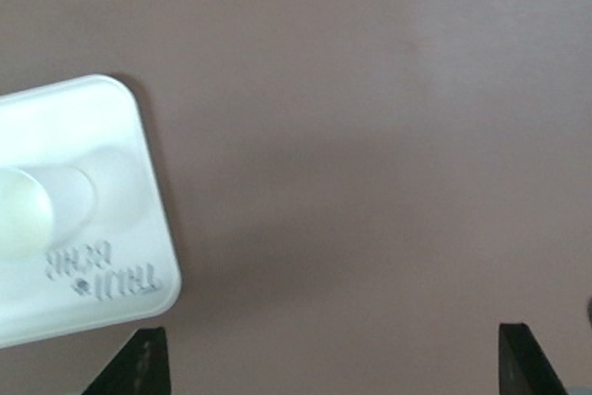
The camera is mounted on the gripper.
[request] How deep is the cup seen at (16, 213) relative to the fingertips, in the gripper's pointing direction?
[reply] 305 mm
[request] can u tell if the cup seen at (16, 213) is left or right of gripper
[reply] Left
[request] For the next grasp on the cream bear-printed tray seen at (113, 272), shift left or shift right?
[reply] Left
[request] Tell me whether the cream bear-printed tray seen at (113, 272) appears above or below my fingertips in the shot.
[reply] Above
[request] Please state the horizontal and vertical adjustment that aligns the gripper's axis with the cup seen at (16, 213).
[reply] 285 mm left, then 46 mm down
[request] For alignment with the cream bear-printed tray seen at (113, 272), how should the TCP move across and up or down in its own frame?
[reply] 221 mm left, then 111 mm down
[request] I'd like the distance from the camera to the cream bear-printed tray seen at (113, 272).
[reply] 510 mm
